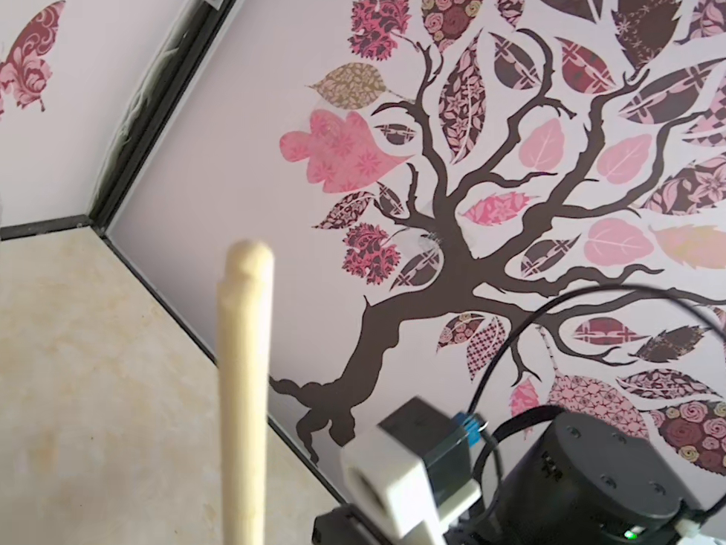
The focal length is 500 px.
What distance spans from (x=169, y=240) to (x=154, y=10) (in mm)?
341

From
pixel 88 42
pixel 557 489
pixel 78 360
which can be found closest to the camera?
pixel 557 489

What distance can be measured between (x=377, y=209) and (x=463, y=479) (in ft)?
1.88

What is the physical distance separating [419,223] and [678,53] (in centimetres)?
32.2

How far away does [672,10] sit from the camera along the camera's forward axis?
686 millimetres

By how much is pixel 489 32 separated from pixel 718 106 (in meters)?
0.26

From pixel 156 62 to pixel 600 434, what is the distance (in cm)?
74.7

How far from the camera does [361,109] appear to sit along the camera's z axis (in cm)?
75.8

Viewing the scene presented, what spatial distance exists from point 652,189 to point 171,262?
0.69 m

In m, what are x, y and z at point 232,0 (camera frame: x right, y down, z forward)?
(-0.199, -0.382, 0.747)

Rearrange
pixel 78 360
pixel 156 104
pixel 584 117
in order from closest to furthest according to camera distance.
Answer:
1. pixel 78 360
2. pixel 584 117
3. pixel 156 104

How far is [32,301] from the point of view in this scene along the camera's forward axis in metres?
0.57

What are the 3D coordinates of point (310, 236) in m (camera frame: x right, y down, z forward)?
(-0.088, -0.053, 0.800)

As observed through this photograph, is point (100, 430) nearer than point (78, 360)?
Yes

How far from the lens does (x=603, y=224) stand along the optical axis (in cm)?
73.3

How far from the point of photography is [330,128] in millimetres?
769

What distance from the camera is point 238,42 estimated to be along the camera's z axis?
770mm

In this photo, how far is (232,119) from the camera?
2.588 feet

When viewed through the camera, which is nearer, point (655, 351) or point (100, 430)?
point (100, 430)

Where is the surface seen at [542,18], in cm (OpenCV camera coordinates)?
(20.3, -28.8, 70.9)

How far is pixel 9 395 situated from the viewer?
455 millimetres

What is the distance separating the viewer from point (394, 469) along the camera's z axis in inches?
8.29
